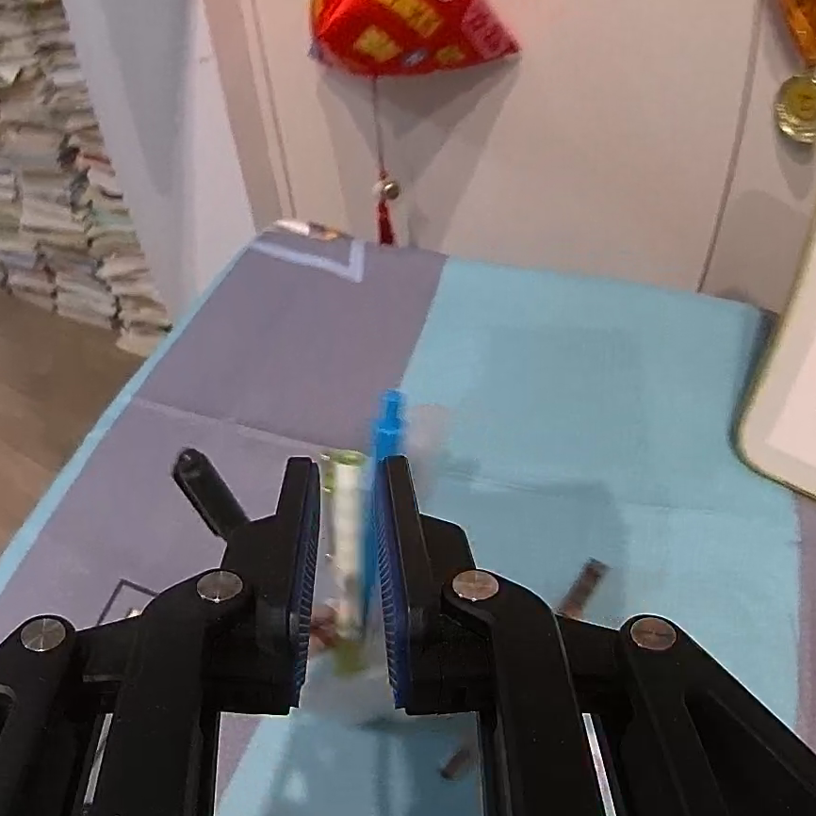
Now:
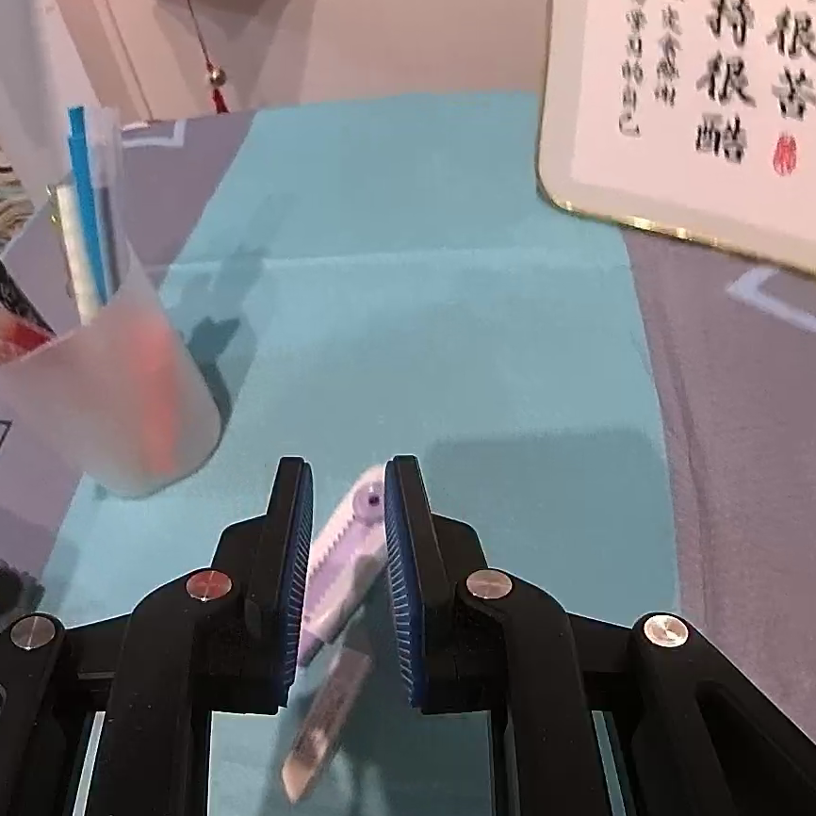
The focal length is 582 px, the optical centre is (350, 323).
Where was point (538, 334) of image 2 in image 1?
[720, 605]
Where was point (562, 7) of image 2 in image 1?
[809, 281]
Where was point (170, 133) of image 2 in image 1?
[345, 259]
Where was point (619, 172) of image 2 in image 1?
[809, 447]
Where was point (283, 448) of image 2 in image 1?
hidden
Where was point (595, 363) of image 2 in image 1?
[759, 637]
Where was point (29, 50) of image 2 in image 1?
[172, 96]
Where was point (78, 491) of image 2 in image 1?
hidden
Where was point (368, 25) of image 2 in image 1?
[546, 158]
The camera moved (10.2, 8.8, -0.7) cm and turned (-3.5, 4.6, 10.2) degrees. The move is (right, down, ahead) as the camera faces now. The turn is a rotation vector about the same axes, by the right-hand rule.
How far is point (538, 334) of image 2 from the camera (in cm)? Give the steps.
Match in image 1: (720, 605)
Lens distortion: too large to triangulate
Depth by eye ≈ 25.0 cm
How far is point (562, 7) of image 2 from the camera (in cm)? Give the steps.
Match in image 1: (809, 281)
Lens distortion: too large to triangulate
Depth by eye ≈ 25.7 cm
